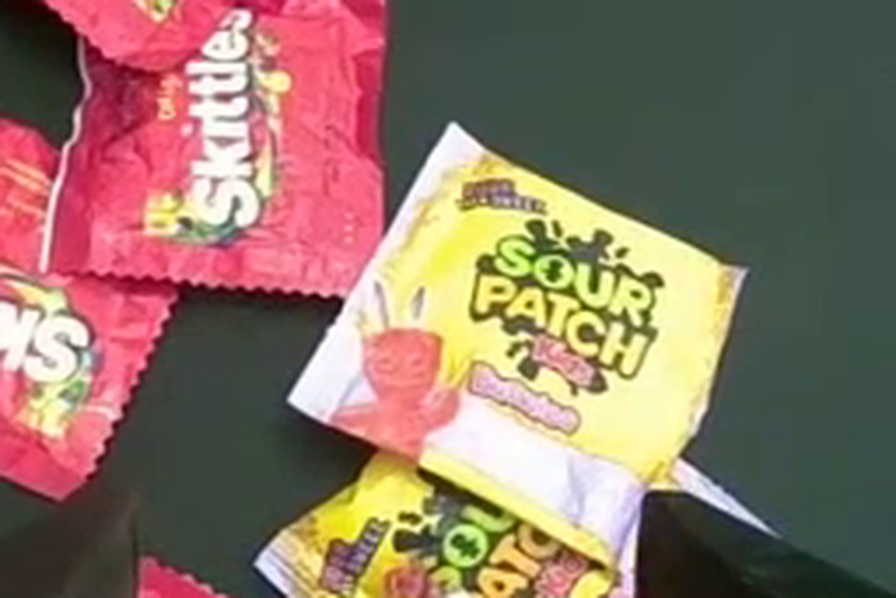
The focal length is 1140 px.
Question: Can you estimate how wide the yellow Sour Patch packet near x=516, y=358 actually is? Answer in a sentence.
Answer: The yellow Sour Patch packet near x=516, y=358 has a width of 7.4 centimetres.

Question: What is the depth value of the yellow Sour Patch packet near x=516, y=358? Answer in a sentence.
Answer: Measured from the camera, the yellow Sour Patch packet near x=516, y=358 is 23.0 centimetres away.

